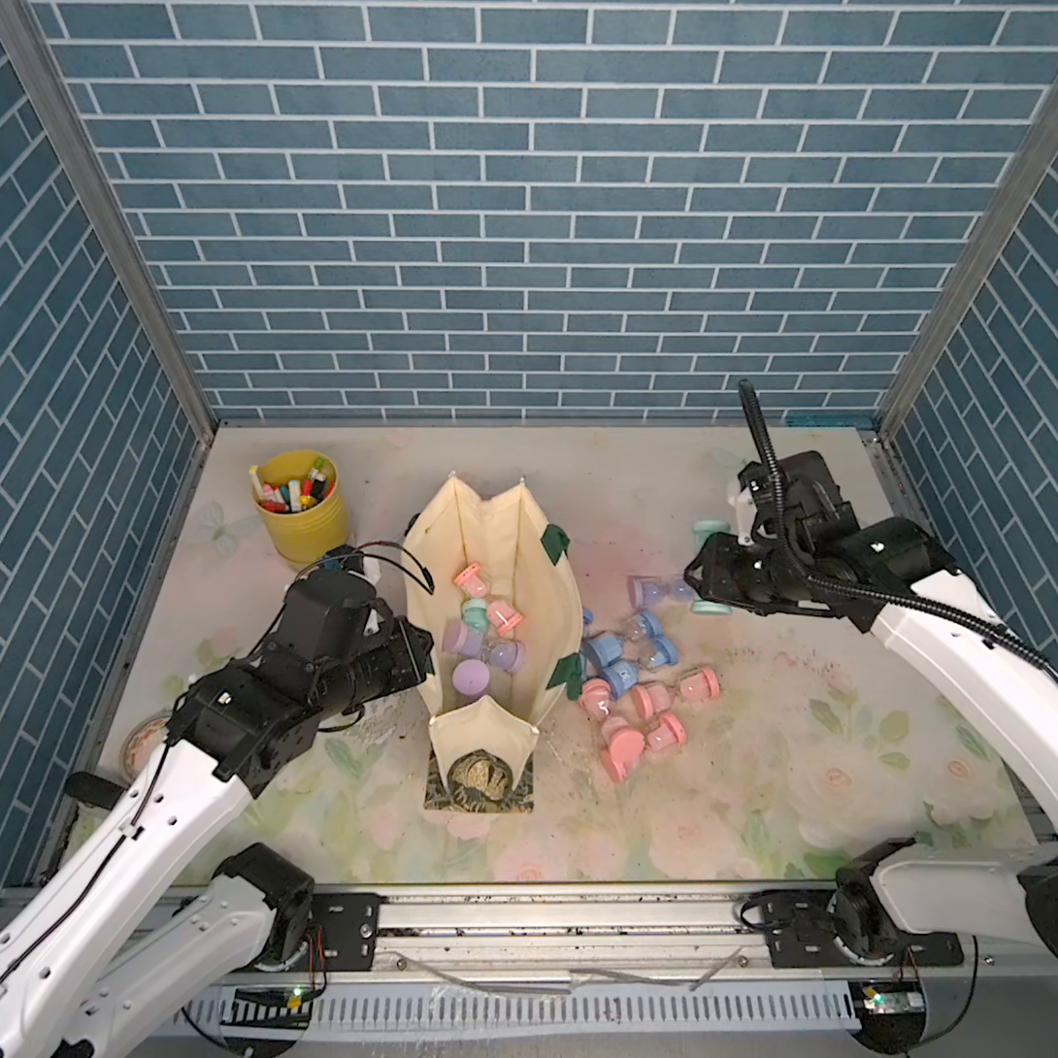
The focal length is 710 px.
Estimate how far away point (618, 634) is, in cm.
96.1
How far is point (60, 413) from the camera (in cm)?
87.9
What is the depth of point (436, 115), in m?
0.877
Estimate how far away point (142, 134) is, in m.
0.889
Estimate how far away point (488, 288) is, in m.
1.066
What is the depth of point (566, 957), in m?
0.744
